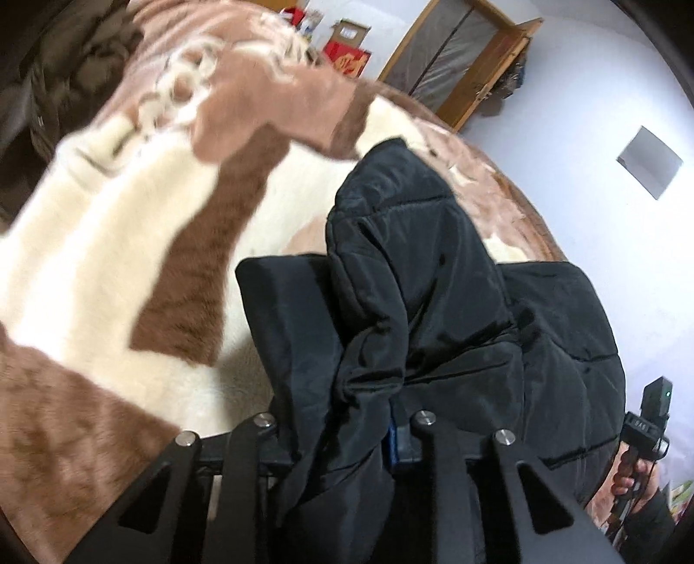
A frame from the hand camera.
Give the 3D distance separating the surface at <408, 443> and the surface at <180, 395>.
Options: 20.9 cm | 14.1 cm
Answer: 14.1 cm
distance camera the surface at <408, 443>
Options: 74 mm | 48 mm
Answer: 74 mm
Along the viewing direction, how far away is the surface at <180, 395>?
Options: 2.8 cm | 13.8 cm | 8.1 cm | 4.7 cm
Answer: 13.8 cm
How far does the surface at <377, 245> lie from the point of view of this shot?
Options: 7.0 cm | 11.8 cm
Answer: 11.8 cm
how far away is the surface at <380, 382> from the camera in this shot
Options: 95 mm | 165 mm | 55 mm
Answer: 95 mm
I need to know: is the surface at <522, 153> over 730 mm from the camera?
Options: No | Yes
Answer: Yes
